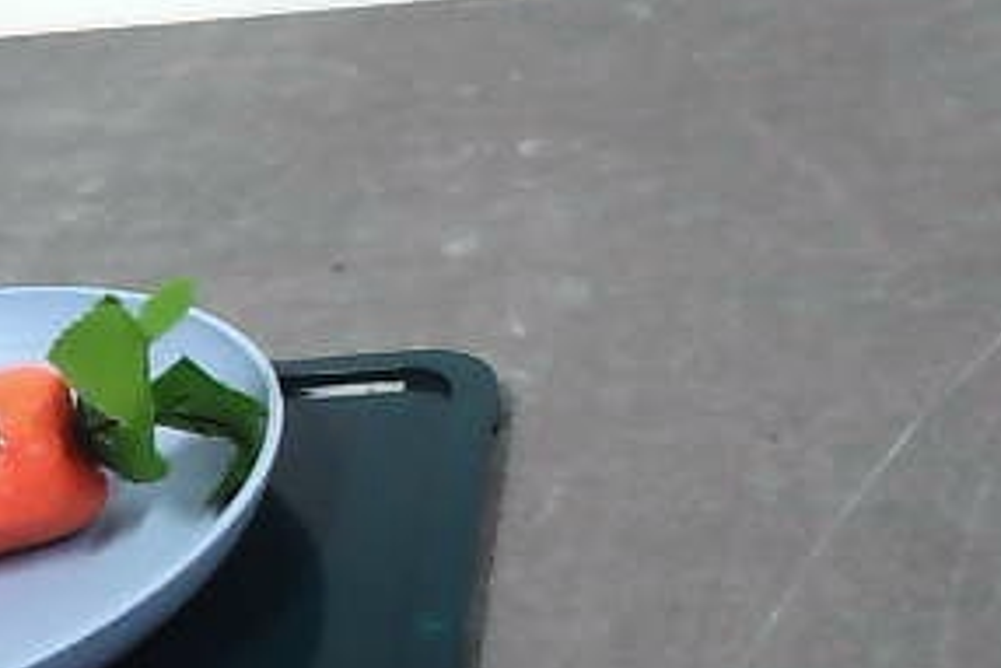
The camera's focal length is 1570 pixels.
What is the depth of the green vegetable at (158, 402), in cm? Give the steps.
Actual size ≈ 3.0 cm
Opposite edges: (90, 443), (207, 375)
Size in the image = √((207 - 90)² + (443 - 375)²) = 135 px
Depth = focal length · actual size / size in the image = 1570 · 3.0 / 135 = 34.9 cm
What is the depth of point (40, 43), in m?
0.747
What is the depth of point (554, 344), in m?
0.441
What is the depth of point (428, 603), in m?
0.339
